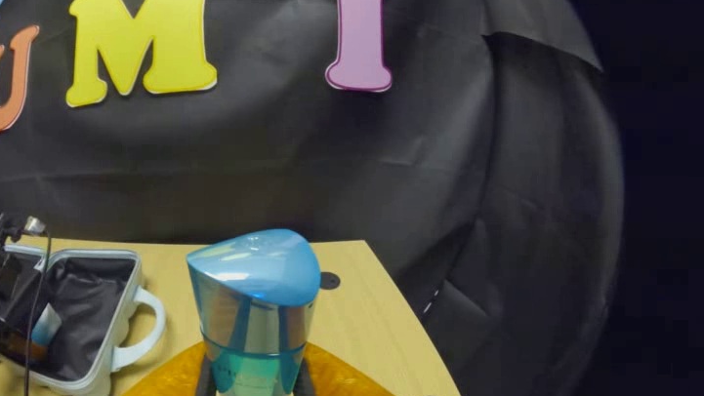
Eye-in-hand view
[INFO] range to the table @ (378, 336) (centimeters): 46.9
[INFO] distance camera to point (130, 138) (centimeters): 50.0
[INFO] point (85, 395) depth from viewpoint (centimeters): 18.7
